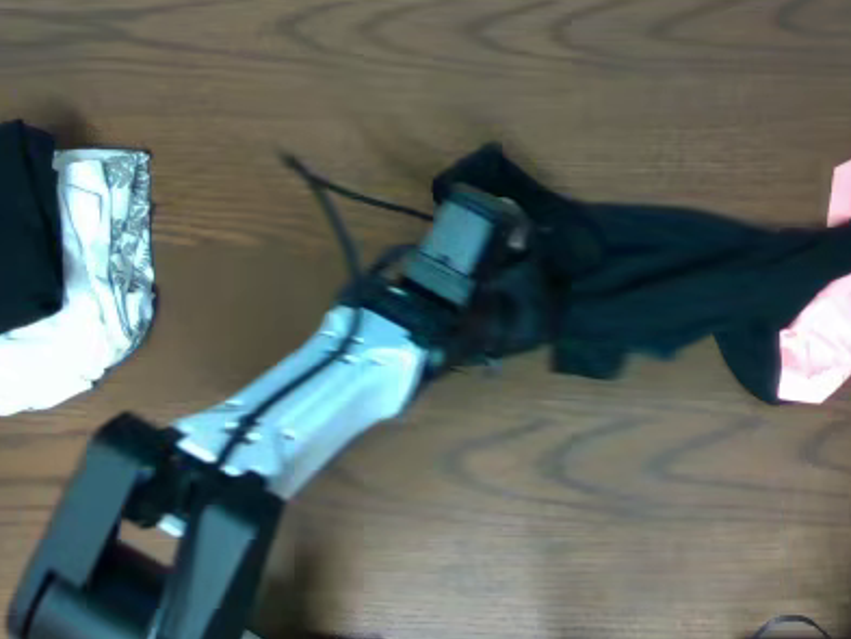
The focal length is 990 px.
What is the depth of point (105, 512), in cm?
44.9
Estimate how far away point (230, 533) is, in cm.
43.8
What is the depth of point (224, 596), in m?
0.437
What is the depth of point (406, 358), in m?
0.594
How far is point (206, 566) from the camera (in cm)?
43.9
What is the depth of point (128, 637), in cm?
44.7
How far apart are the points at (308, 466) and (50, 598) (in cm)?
13.5
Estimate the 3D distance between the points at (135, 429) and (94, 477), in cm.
2.7
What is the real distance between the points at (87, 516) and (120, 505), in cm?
1.7
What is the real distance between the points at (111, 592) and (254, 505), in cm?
8.1
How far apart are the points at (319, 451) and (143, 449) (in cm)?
10.3
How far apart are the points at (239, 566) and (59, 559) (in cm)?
8.8
